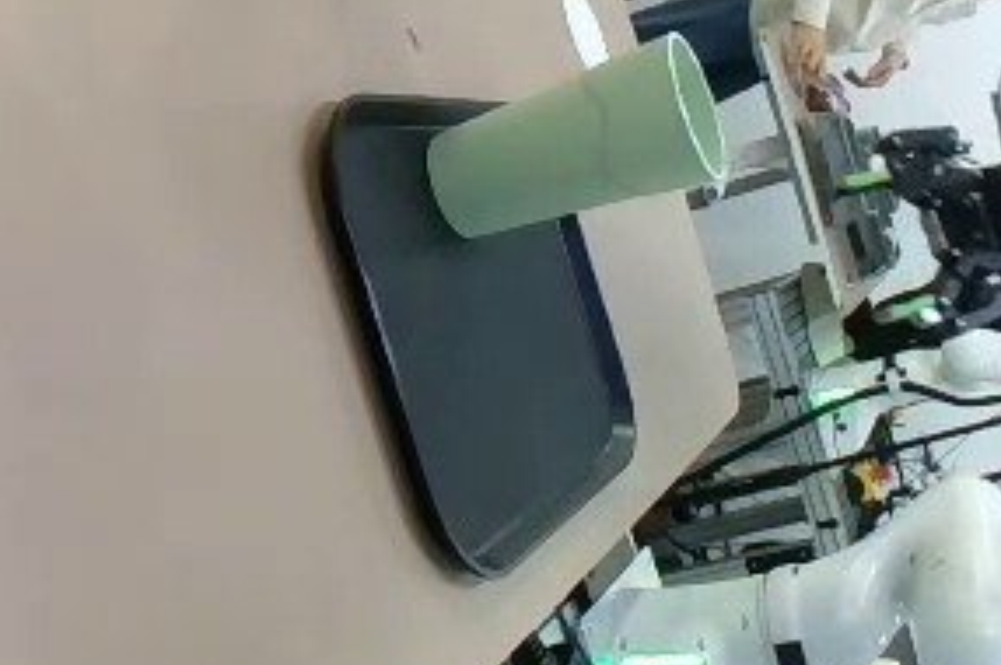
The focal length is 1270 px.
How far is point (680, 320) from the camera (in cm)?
122.0
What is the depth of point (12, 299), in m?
0.401
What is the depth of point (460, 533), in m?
0.679
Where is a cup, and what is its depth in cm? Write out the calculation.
Pixel: (631, 131)
Endpoints: (551, 89), (595, 204)
Apparent span = √((595 - 551)² + (204 - 89)²) = 123 px
Actual span ≈ 6.7 cm
Distance from the camera = focal length × actual span / apparent span = 1270 × 6.7 / 123 = 69.2 cm
